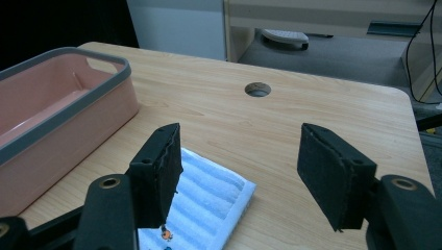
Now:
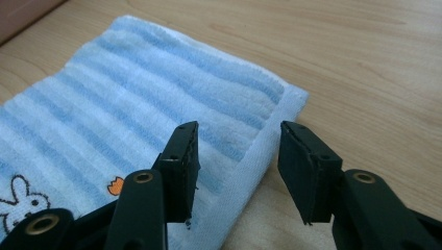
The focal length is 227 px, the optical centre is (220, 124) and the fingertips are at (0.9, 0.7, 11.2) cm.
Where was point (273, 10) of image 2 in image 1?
[243, 132]
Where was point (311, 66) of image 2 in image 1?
[262, 166]
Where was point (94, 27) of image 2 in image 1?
[140, 143]
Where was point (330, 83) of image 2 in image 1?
[272, 176]
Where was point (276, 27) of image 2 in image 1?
[245, 143]
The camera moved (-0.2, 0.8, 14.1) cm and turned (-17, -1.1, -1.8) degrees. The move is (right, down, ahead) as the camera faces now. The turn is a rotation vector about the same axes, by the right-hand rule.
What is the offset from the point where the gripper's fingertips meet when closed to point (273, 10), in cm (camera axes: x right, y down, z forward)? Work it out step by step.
Match in image 1: (243, 132)
Lens distortion: small
With the camera's turn undone = (243, 132) rotated by (17, 1.1, 1.8) degrees = (249, 64)
Shift in y = 64 - 10 = 54 px
Pixels from centre = 64 - 124 = -60 px
Depth = (focal length × move down - pixels from centre × move ahead) / shift = (227 × 0.8 - (-60) × 14.1) / 54 = (181.6 - (-846)) / 54 = 1027.6 / 54 = 19.0 cm
Right of the camera = (x - centre x) × depth / focal length = (273 - 220) × 19.0 / 227 = 4.4 cm
Down from the camera = (y - centre y) × depth / focal length = (10 - 124) × 19.0 / 227 = -9.5 cm
Offset = (right, down, depth) - fingertips = (4.4, -9.5, 19.0) - (0.9, 0.7, 11.2) = (3.5, -10.2, 7.8) cm
If I closed now, would that point be between the fingertips? no
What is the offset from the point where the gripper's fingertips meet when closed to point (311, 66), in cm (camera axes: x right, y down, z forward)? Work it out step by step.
Match in image 1: (262, 166)
Lens distortion: small
With the camera's turn undone = (262, 166) rotated by (17, 1.1, 1.8) degrees = (266, 99)
Shift in x = 266 - 311 = -45 px
Pixels from centre = 266 - 220 = 46 px
Depth = (focal length × move right - pixels from centre × move ahead) / shift = (227 × (-0.2) - 46 × 14.1) / (-45) = (-45.4 - 648.6) / (-45) = -694 / (-45) = 15.4 cm
Right of the camera = (x - centre x) × depth / focal length = (311 - 220) × 15.4 / 227 = 6.2 cm
Down from the camera = (y - centre y) × depth / focal length = (66 - 124) × 15.4 / 227 = -3.9 cm
Offset = (right, down, depth) - fingertips = (6.2, -3.9, 15.4) - (0.9, 0.7, 11.2) = (5.3, -4.6, 4.2) cm
If I closed now, would that point be between the fingertips? no
